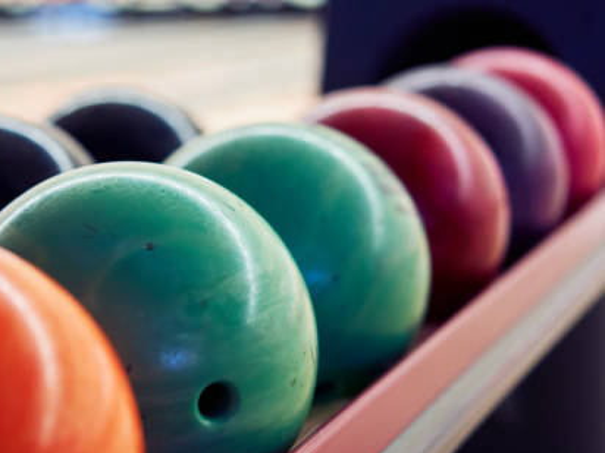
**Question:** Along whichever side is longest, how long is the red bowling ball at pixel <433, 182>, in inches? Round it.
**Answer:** 8

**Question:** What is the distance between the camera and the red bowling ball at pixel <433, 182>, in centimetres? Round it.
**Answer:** 171

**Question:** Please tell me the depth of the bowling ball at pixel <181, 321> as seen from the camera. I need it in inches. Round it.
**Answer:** 49

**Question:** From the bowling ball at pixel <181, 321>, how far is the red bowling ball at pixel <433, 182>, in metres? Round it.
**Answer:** 0.54

